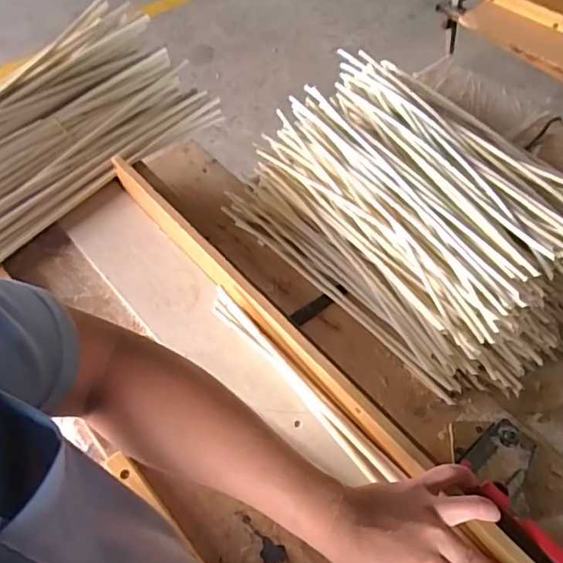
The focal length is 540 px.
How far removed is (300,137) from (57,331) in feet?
1.93

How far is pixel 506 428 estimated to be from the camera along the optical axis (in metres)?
0.62

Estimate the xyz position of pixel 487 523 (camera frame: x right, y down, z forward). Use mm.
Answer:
(176, 206, 438)

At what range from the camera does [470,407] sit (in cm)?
66.9

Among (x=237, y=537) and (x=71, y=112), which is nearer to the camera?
(x=237, y=537)

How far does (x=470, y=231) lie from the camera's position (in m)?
0.71

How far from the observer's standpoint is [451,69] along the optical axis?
43.71 inches

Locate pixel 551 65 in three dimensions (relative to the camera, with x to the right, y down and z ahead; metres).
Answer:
(0.914, -0.724, 1.826)

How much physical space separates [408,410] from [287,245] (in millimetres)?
318

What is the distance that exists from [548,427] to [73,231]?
67.1 cm

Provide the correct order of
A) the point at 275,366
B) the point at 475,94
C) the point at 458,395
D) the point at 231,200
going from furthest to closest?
1. the point at 475,94
2. the point at 231,200
3. the point at 458,395
4. the point at 275,366

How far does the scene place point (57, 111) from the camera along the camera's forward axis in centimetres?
77.9

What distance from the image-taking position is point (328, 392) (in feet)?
1.80

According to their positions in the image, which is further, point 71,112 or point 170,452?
point 71,112

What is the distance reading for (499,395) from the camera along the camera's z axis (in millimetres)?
683

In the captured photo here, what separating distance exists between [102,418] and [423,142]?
62.8 cm

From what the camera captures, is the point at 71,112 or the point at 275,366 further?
the point at 71,112

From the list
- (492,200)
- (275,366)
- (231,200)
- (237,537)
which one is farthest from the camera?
(231,200)

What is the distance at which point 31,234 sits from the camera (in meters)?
0.74

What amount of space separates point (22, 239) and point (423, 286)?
0.53 metres

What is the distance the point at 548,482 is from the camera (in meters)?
0.60

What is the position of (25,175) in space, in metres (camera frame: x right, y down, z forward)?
(-0.335, -0.138, 0.751)

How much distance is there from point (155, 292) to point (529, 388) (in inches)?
19.69
